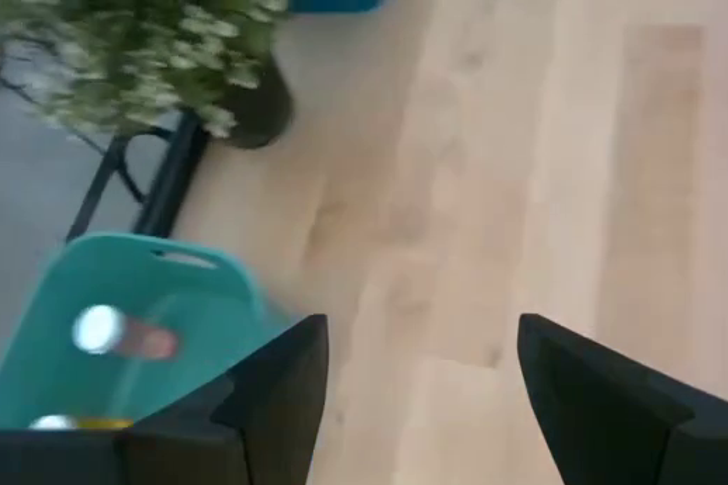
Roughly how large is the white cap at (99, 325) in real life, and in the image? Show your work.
Actual size ≈ 2.7 cm
Edge pixels: (99, 305), (99, 353)
Size in the image = 353 − 305 = 48 px
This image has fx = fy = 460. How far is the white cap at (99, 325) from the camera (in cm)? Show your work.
Depth = focal length × actual size ÷ size in the image = 460 × 2.7 ÷ 48 = 25.9 cm
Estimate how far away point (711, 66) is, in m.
0.290
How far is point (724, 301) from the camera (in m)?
0.243
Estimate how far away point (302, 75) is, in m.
0.369
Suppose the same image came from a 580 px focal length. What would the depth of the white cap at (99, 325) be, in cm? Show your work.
Depth = focal length × actual size ÷ size in the image = 580 × 2.7 ÷ 48 = 32.6 cm
